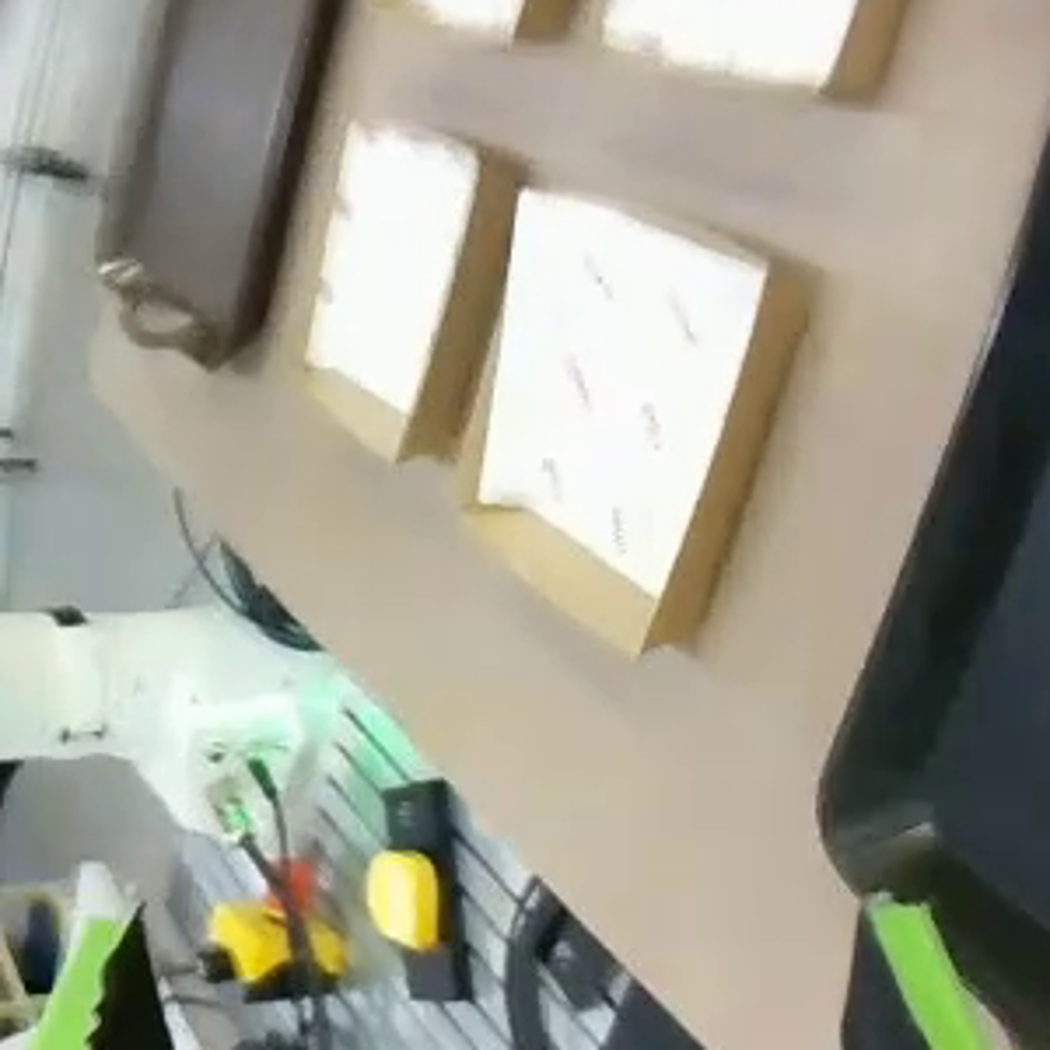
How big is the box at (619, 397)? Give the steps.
Actual size ≈ 14.8 cm
Endpoints: (555, 604), (672, 230)
Size in pixels = √((672 - 555)² + (604 - 230)²) = 392 px
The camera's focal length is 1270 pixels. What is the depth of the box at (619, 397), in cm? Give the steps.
Depth = focal length · actual size / size in pixels = 1270 · 14.8 / 392 = 47.9 cm
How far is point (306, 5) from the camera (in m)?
0.666
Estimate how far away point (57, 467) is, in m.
3.804
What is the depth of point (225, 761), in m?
0.961
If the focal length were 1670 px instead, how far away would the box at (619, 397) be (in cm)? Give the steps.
Depth = focal length · actual size / size in pixels = 1670 · 14.8 / 392 = 63.1 cm
